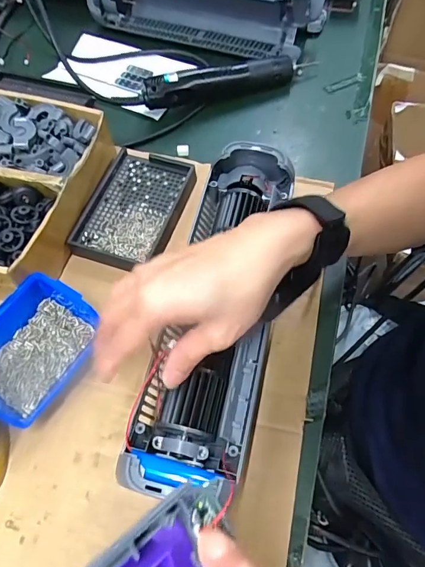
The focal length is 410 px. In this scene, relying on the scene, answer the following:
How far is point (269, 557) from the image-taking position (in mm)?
311

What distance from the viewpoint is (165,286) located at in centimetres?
24.6

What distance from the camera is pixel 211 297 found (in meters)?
0.245

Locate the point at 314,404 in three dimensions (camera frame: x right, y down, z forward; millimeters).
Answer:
(88, 104, 356)

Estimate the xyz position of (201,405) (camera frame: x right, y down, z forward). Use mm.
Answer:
(-8, 91, 312)

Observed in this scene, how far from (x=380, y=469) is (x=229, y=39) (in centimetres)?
58.4

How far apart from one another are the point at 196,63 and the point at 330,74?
18.3cm

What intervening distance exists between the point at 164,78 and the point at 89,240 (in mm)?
228

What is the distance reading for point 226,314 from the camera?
25.4 centimetres

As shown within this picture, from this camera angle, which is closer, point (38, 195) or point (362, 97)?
point (38, 195)

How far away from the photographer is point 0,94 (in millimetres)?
440

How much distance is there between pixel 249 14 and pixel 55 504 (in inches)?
24.04

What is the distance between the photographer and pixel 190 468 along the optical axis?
278 mm

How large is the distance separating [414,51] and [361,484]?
1.324 metres

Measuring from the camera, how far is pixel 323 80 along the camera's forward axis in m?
0.551

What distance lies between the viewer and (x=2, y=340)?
1.237ft

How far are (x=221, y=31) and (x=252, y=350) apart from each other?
49.4 centimetres

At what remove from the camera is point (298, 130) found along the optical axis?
1.665ft

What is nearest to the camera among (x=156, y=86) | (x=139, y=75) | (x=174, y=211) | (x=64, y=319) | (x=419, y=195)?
(x=419, y=195)

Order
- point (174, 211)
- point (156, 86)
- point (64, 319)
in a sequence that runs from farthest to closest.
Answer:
1. point (156, 86)
2. point (174, 211)
3. point (64, 319)

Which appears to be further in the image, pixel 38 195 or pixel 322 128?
pixel 322 128

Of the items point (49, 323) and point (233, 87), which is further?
point (233, 87)

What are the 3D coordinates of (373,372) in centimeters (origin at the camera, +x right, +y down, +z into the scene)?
(16.0, 8.9, 41.1)
